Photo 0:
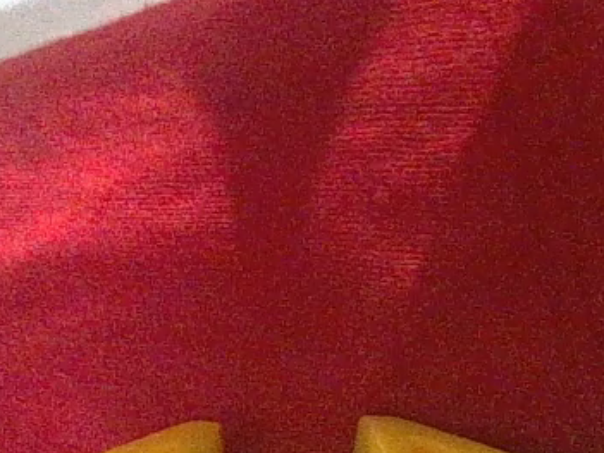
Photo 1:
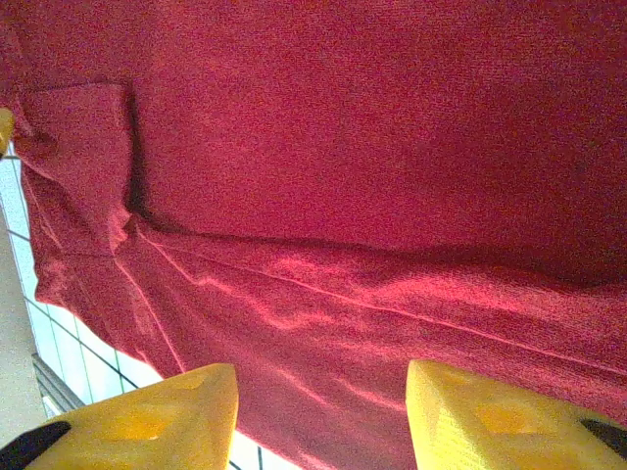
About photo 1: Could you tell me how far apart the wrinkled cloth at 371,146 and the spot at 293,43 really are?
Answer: 2 inches
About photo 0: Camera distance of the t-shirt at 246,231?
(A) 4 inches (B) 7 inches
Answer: (A)
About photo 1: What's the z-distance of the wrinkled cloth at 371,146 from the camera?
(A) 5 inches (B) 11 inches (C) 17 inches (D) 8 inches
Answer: (A)
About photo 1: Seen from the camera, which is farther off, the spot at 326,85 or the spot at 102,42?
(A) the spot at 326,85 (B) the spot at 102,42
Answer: (B)
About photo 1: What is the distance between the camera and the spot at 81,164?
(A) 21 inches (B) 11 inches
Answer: (B)
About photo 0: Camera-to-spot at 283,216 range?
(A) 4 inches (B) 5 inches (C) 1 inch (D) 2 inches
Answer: (A)
